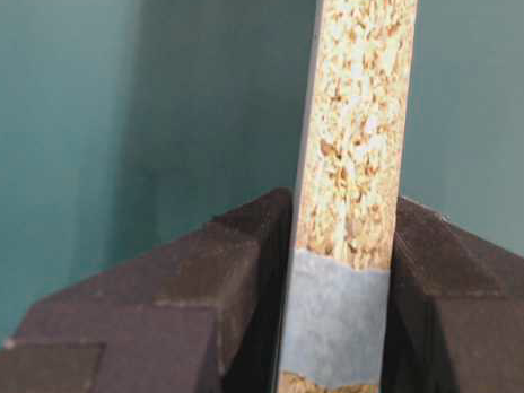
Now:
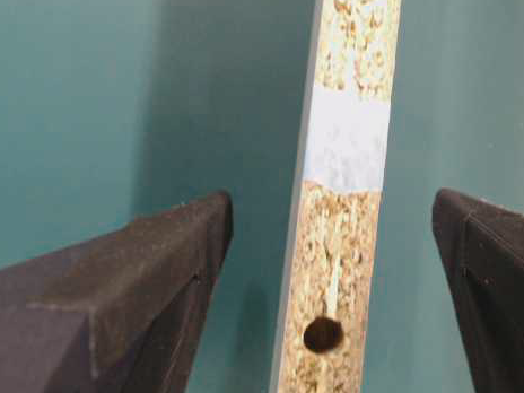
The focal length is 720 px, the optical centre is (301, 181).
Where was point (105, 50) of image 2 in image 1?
[51, 137]
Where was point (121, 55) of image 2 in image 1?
[70, 144]
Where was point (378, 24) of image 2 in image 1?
[377, 170]
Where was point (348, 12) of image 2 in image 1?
[337, 157]
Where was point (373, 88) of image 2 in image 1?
[368, 251]
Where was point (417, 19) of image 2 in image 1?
[423, 103]
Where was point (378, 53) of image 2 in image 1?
[376, 207]
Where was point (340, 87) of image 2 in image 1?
[325, 252]
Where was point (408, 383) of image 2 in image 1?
out of view
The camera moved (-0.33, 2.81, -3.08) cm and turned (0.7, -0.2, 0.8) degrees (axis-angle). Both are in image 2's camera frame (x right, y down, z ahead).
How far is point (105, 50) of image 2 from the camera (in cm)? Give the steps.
In image 1: (51, 137)
Lens distortion: small
Without the rotation = (51, 137) rotated by (-0.7, 0.2, -0.8) degrees = (53, 149)
Disparity in y = 149 − 50 = 99 px
Pixels from centre = 149 − 181 = -32 px
Depth = (focal length × move down − pixels from centre × move ahead) ÷ disparity = (720 × 2.81 − (-32) × (-3.08)) ÷ 99 = (2023.2 − 98.56) ÷ 99 = 1924.64 ÷ 99 = 19.4 cm
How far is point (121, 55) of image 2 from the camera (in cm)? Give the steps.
In image 1: (70, 144)
Lens distortion: small
Without the rotation = (70, 144) rotated by (-0.7, 0.2, -0.8) degrees = (72, 156)
Disparity in y = 156 − 55 = 101 px
Pixels from centre = 156 − 181 = -25 px
Depth = (focal length × move down − pixels from centre × move ahead) ÷ disparity = (720 × 2.81 − (-25) × (-3.08)) ÷ 101 = (2023.2 − 77) ÷ 101 = 1946.2 ÷ 101 = 19.3 cm
